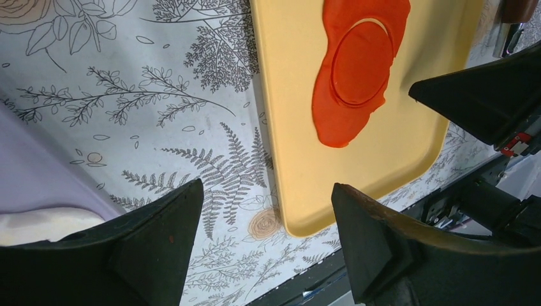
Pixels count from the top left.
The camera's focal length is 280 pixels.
For this image, determine the depth of the surface at x=288, y=280. Answer in centimetres. Answer in a sentence.
Answer:
The estimated depth of the surface at x=288, y=280 from the camera is 34.0 centimeters.
Say which is more distant from the camera: the surface at x=487, y=109 or the surface at x=426, y=257. Answer in a sentence.
Answer:
Of the surface at x=487, y=109 and the surface at x=426, y=257, the one sitting further away is the surface at x=487, y=109.
Please report the distance between the lens and the surface at x=301, y=187. Answer in centimetres. Answer in a sentence.
Answer:
The camera is separated from the surface at x=301, y=187 by 26.2 centimeters.
Give me the direct distance from the surface at x=429, y=76 to the surface at x=487, y=109. Answer in centimetres. Answer in a sentence.
Answer:
Measured in 3D, the distance from the surface at x=429, y=76 to the surface at x=487, y=109 is 7.2 centimeters.
need distance the surface at x=220, y=183 to the surface at x=288, y=280
Answer in centimetres. Answer in a sentence.
Answer:
The segment joining the surface at x=220, y=183 and the surface at x=288, y=280 has a length of 19.0 centimeters.
Work out how far the surface at x=433, y=86 is from the camera's viewpoint. Answer in centimetres. Answer in a sentence.
Answer:
The surface at x=433, y=86 appears at a camera distance of 23.9 centimeters.
What's the 3D distance the surface at x=301, y=187 to the surface at x=426, y=257? Answer in centimetres. Answer in a sentence.
Answer:
Measured point to point, the surface at x=301, y=187 and the surface at x=426, y=257 are 20.1 centimeters apart.
What's the distance from my viewpoint to the surface at x=429, y=76? Answer in centimetres. Answer in a sentence.
Answer:
Seen from the camera, the surface at x=429, y=76 lies at a depth of 27.4 centimeters.
